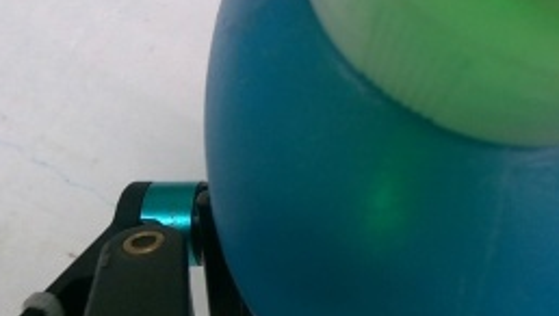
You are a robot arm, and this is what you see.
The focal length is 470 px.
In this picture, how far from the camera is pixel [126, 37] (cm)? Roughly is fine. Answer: 24 cm.
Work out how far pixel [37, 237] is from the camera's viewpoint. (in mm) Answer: 210 mm.
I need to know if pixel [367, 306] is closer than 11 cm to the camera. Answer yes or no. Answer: Yes.
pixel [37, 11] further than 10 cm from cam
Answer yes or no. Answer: Yes.
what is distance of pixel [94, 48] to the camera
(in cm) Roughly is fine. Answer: 24 cm.
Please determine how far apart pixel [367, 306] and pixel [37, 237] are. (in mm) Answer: 187 mm.
